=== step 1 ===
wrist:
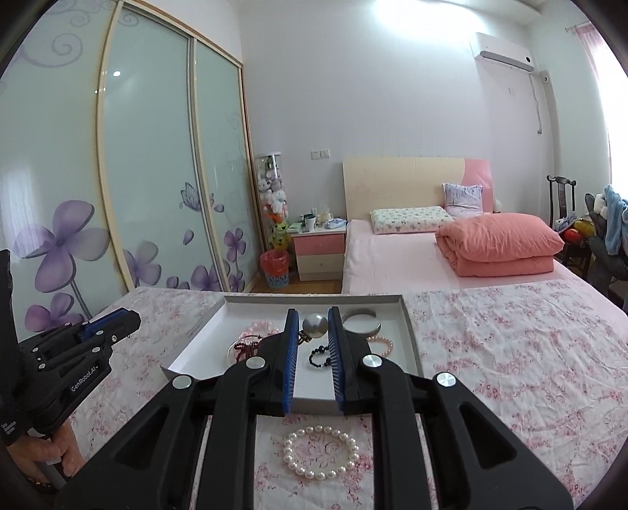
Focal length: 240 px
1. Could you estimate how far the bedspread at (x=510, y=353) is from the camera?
approximately 0.23m
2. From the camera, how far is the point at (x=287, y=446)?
approximately 0.18m
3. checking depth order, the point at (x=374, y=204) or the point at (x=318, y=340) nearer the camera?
the point at (x=318, y=340)
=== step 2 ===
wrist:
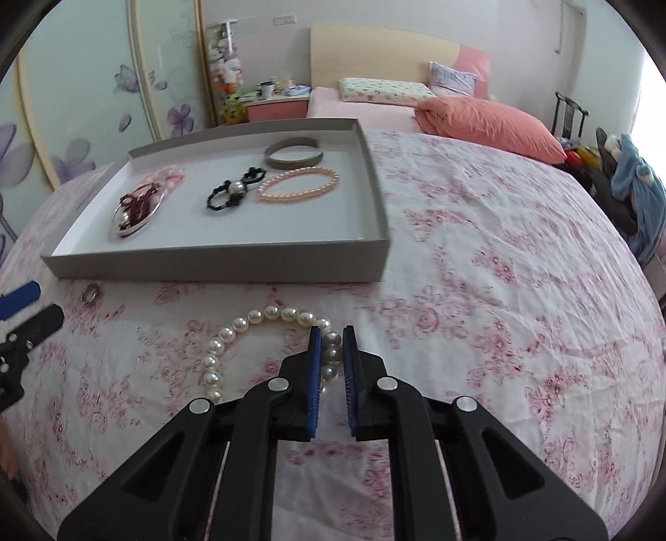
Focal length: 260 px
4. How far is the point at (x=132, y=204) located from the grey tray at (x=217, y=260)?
approximately 0.15m
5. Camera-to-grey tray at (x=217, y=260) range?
approximately 0.13m
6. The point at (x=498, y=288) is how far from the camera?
approximately 0.15m
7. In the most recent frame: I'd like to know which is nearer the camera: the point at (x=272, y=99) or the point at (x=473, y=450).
the point at (x=473, y=450)
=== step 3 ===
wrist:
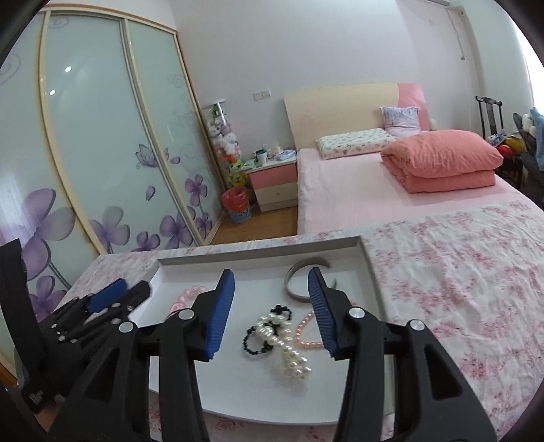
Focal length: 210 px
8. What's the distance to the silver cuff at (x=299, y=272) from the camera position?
approximately 0.26m
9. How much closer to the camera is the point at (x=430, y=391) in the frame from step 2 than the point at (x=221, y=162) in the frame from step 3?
1.99m
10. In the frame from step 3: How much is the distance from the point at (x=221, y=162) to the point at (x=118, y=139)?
approximately 1.21m
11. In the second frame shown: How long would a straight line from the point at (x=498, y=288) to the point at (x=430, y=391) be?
approximately 0.09m
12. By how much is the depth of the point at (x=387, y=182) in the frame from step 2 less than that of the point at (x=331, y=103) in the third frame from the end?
1.70m
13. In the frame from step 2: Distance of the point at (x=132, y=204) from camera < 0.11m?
no
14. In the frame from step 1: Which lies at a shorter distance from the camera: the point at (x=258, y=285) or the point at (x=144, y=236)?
the point at (x=144, y=236)
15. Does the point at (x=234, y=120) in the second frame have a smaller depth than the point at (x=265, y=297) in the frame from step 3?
no
